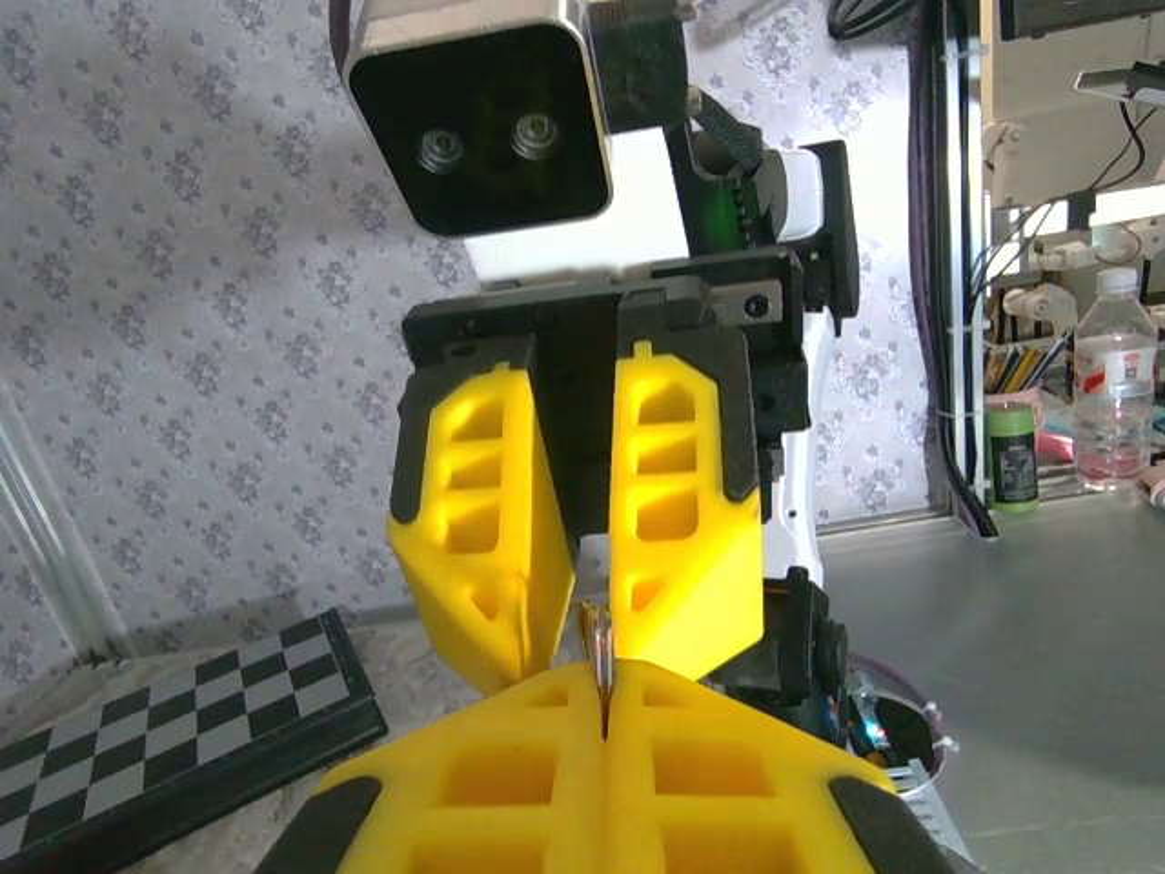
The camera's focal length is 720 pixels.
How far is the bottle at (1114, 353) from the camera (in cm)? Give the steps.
Physical size ≈ 22.7 cm
Edges: (1106, 489), (1120, 268)
Apparent size = √((1120 − 1106)² + (489 − 268)²) = 221 px
Distance = focal length × physical size / apparent size = 720 × 22.7 / 221 = 74.0 cm
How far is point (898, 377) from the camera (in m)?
0.735
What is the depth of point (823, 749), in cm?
6.8
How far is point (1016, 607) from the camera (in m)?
0.606
